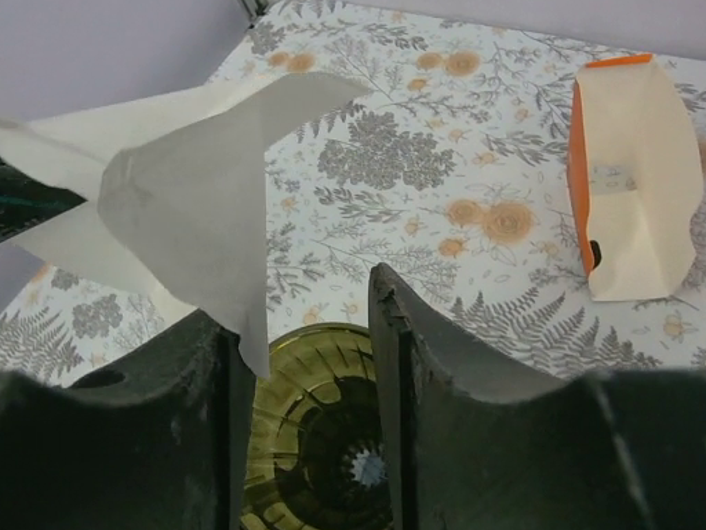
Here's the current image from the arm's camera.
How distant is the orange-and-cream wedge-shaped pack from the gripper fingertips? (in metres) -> 0.417
